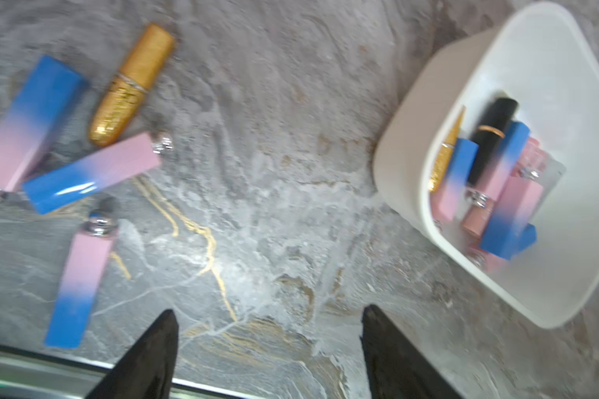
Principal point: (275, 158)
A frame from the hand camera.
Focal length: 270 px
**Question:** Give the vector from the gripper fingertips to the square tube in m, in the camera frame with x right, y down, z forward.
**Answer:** (-0.112, 0.013, 0.061)

